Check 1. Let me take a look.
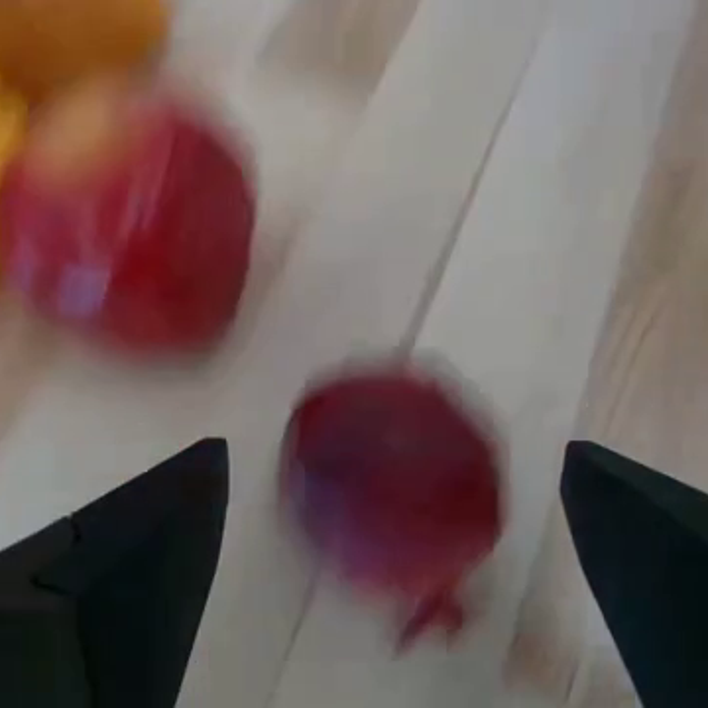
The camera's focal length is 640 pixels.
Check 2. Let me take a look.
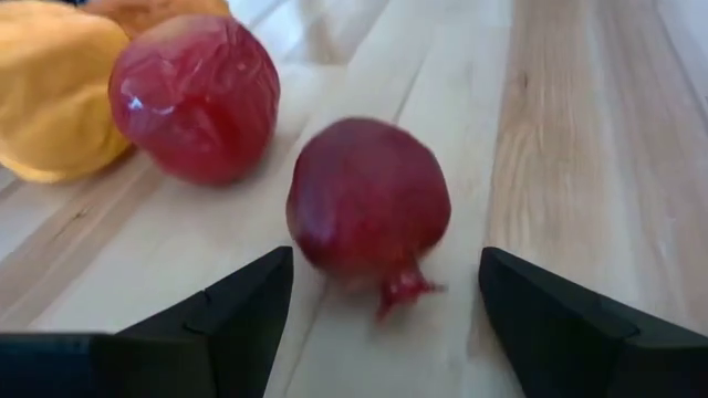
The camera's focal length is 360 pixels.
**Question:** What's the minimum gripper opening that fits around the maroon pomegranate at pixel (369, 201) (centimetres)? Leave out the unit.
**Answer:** 4.4

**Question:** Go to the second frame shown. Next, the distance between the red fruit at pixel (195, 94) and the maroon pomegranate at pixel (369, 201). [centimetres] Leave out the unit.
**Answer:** 7.6

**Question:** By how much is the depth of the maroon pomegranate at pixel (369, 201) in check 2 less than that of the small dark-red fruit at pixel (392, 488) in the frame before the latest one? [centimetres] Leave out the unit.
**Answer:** 2.6

